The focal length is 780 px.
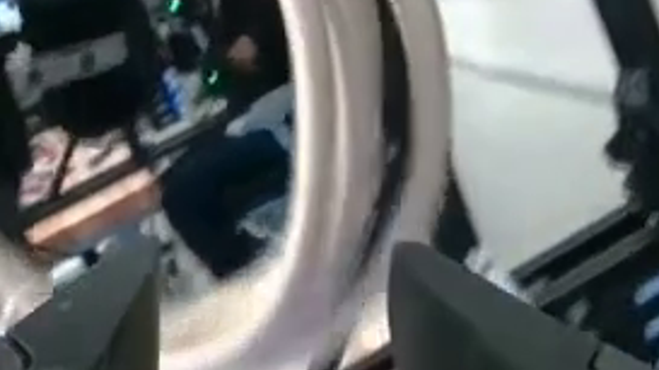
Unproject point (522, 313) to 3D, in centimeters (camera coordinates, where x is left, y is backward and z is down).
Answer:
(-2.0, -8.6, 1.3)

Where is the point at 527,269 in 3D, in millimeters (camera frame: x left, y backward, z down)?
(-210, -894, 91)

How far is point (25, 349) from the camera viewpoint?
0.070 meters

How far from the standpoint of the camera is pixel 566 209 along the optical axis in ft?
9.075

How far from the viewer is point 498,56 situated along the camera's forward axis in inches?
162.12

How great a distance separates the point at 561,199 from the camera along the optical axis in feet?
9.328

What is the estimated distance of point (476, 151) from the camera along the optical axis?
344.0 cm

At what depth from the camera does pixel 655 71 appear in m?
0.799

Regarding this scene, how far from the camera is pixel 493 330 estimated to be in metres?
0.081

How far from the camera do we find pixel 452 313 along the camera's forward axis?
87mm

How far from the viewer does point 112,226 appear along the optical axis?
69.36 inches
